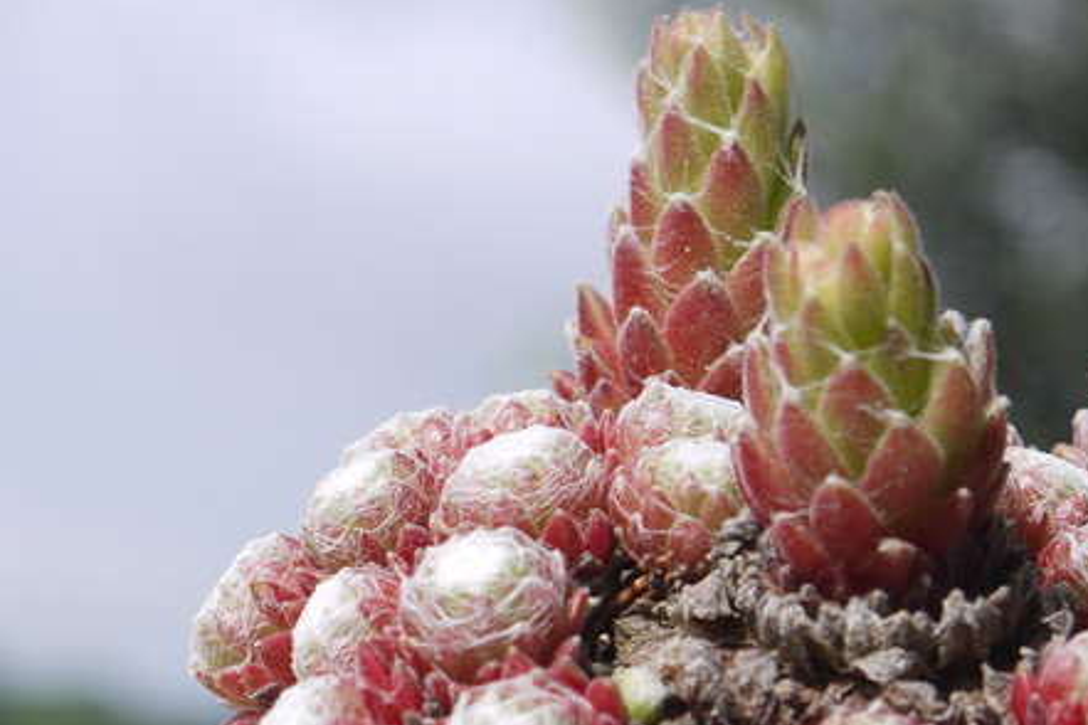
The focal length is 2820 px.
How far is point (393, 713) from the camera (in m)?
0.242
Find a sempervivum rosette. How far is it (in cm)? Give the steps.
Location: (867, 405)
Edge pixels: (857, 203), (881, 588)
Apparent span = sqrt((881 - 857)^2 + (588 - 203)^2) = 386 px
Actual span: about 3.2 cm
Depth = focal length * actual span / apparent span = 2820 * 3.2 / 386 = 23.4 cm
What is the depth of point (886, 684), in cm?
23.7
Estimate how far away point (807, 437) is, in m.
0.236
